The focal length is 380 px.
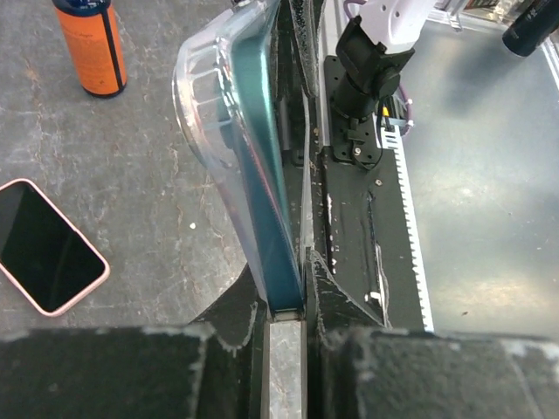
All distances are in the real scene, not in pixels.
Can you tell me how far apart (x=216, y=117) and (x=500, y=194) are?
625 mm

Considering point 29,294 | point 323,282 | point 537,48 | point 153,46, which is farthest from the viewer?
point 537,48

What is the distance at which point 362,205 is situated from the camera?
1.696ft

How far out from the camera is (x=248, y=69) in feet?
0.230

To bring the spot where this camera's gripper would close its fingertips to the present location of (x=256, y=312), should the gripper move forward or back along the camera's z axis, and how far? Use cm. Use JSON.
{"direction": "back", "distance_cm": 6.3}

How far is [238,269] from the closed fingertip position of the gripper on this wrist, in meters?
0.305

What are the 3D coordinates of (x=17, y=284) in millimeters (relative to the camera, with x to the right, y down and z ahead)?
(-259, 74, 377)

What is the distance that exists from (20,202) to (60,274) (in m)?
0.095

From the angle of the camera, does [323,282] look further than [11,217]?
No

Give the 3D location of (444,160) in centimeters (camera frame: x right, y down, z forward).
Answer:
(26.0, -7.8, 58.6)

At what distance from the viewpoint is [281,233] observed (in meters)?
0.084

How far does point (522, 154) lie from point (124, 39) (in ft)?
2.177

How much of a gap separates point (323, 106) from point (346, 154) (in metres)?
0.087

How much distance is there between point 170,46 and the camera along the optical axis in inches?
22.09

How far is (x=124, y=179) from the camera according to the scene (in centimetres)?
46.0

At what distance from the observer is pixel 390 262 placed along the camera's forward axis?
489 millimetres

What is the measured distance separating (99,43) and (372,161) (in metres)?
0.373

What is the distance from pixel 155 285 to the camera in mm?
417

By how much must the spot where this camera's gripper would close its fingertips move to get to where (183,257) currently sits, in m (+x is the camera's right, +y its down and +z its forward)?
(-0.113, 0.036, 0.288)

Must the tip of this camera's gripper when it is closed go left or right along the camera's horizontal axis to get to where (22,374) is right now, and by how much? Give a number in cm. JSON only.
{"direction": "left", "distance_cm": 2.5}

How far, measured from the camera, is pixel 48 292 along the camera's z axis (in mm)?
381

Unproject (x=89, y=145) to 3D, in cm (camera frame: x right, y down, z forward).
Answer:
(-23.3, -7.9, 46.8)

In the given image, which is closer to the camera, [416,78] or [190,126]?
[190,126]

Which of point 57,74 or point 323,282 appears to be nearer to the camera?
point 323,282

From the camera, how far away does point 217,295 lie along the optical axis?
428 millimetres

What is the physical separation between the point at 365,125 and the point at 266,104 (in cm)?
52.2

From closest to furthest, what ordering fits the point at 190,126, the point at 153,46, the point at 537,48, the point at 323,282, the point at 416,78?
the point at 190,126 → the point at 323,282 → the point at 153,46 → the point at 416,78 → the point at 537,48
